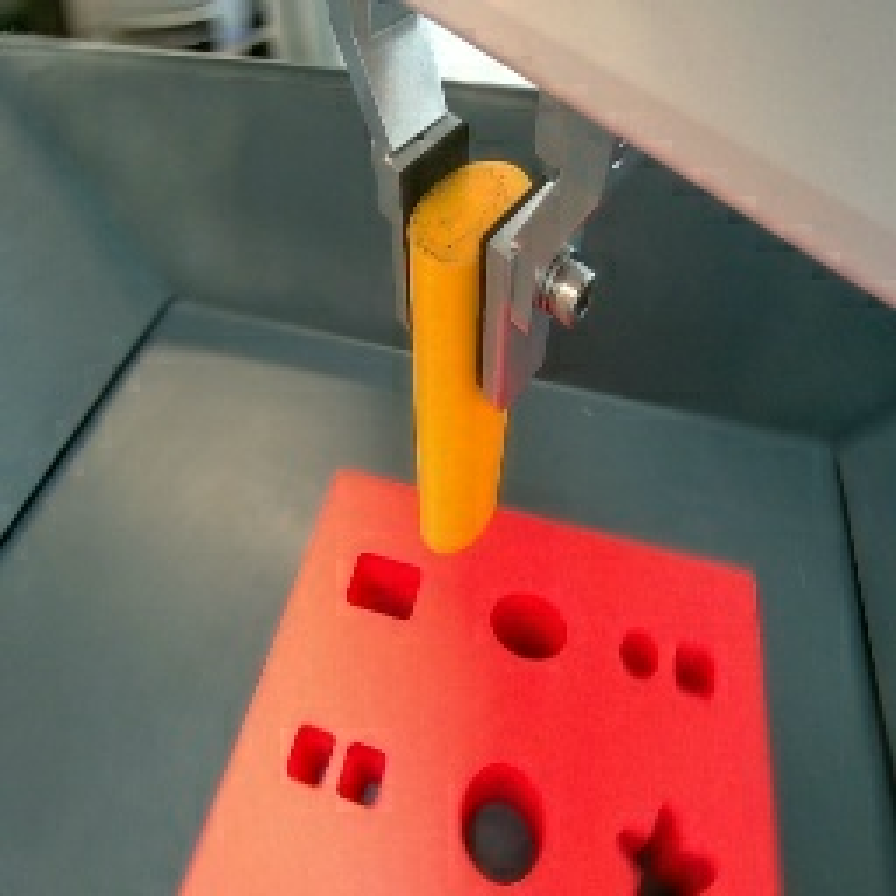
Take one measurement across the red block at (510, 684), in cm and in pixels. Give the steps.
True size: about 23.4 cm
Edges: (260, 684), (761, 684)
Size in the image = 761 - 260 = 501 px
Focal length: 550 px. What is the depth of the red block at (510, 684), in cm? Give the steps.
Depth = focal length * true size / size in the image = 550 * 23.4 / 501 = 25.7 cm
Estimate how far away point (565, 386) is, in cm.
41.4
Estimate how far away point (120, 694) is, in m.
0.31
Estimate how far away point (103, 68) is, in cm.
39.9
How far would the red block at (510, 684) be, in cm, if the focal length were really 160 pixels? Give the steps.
Depth = focal length * true size / size in the image = 160 * 23.4 / 501 = 7.5 cm
